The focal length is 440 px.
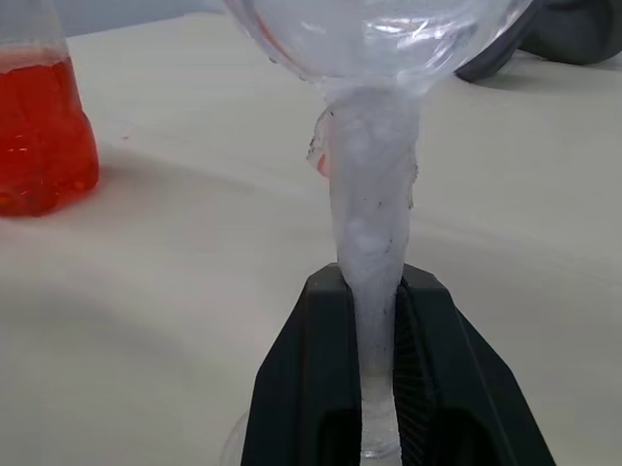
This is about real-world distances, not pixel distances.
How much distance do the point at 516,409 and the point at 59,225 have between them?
21.6 cm

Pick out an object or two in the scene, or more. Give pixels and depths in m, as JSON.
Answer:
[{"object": "drink", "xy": [20, 135], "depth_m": 0.210}]

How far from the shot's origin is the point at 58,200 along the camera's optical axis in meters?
0.229

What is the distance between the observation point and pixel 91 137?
246 mm

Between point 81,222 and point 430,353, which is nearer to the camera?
point 430,353

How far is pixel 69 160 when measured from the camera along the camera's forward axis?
0.752 ft

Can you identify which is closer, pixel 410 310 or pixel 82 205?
pixel 410 310

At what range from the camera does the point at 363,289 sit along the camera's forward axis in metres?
0.078

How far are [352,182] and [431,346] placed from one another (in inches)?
1.16

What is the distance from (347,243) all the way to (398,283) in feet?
0.040

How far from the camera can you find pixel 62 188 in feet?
0.752

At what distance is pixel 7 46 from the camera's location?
0.197 metres

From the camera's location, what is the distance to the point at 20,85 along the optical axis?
0.204 meters

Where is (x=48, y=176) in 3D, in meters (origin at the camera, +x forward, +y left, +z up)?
(0.223, 0.133, 0.029)

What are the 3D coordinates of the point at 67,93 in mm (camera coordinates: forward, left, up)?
(226, 125, 72)

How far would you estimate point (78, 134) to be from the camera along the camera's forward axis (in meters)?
0.233

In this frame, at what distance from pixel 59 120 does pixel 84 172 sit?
0.095ft

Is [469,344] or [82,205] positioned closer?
[469,344]
